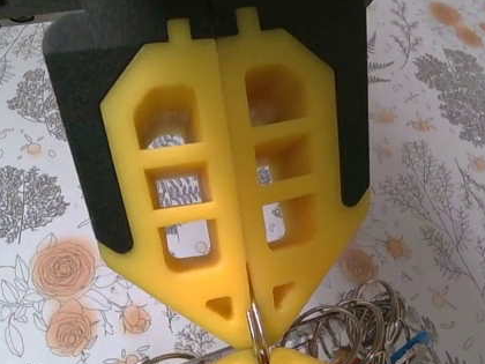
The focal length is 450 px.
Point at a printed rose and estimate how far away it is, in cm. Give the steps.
Location: (64, 269)
Edge pixels: (33, 275), (94, 265)
Span in the image = sqrt((94 - 33)**2 + (275 - 265)**2) = 62 px
Real span ~ 3.8 cm
Distance from the camera = focal length * real span / span in the image = 450 * 3.8 / 62 = 27.6 cm
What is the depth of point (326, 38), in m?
0.079
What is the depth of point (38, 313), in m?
0.274
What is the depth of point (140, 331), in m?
0.281
